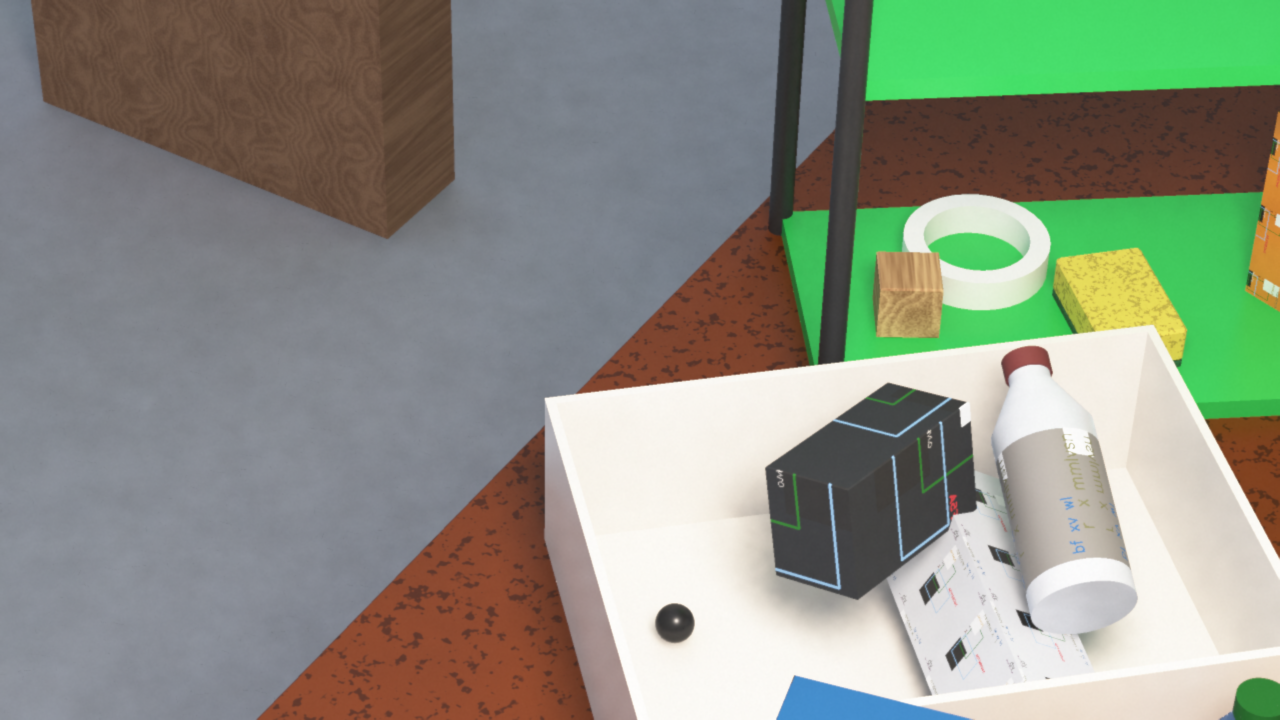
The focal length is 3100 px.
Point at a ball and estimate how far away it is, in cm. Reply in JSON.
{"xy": [674, 623], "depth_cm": 192.0}
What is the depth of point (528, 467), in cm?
206.5
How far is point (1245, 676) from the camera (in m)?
1.780
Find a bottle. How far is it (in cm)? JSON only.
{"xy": [1059, 502], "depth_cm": 183.2}
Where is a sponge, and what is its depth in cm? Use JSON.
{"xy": [1116, 297], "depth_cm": 214.1}
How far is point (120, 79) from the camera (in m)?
3.813
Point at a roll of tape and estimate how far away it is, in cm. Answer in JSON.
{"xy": [991, 223], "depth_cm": 224.1}
